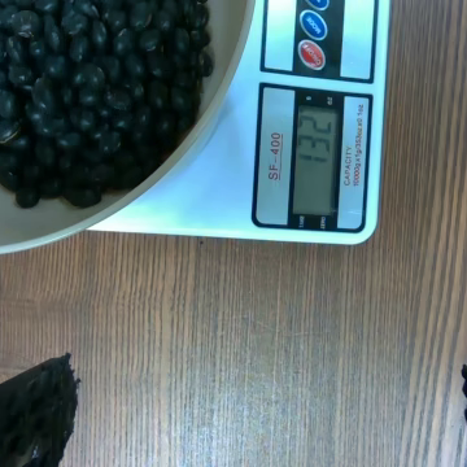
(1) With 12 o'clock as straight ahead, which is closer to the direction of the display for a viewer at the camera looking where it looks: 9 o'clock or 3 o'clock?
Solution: 3 o'clock
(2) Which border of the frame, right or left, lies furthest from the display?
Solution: left
